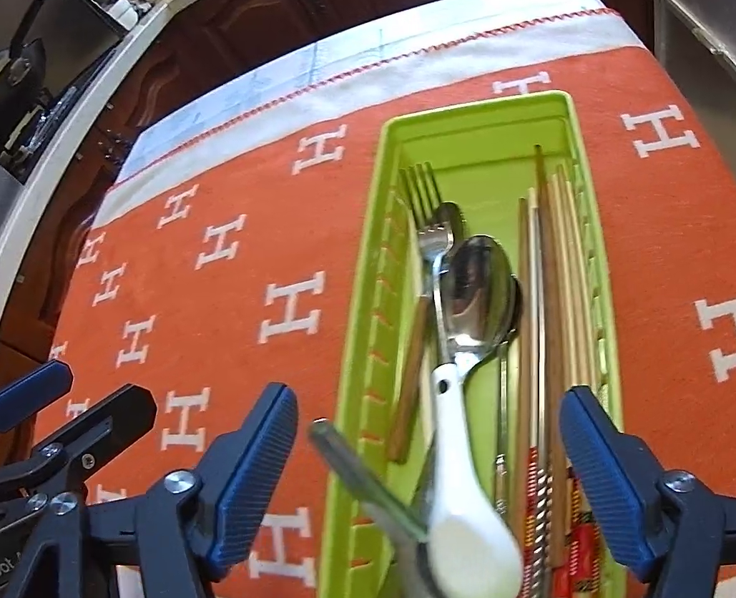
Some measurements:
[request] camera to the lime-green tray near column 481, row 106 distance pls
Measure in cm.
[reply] About 28.9 cm.
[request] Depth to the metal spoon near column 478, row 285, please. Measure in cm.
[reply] About 24.8 cm.
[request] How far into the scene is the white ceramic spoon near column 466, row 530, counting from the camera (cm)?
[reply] About 18.8 cm.
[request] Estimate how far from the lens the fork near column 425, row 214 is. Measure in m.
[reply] About 0.304 m.
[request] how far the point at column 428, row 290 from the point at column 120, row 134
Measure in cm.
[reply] About 91.1 cm.
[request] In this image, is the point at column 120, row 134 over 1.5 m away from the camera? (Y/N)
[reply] N.
